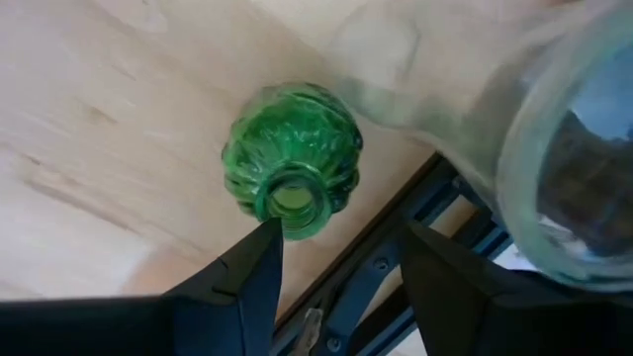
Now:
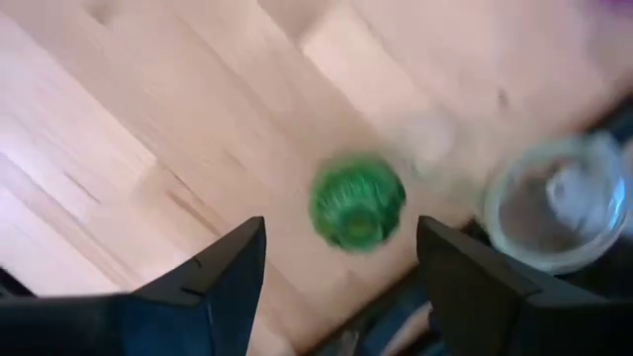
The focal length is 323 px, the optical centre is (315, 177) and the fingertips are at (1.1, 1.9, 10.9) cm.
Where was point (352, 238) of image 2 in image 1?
[284, 211]
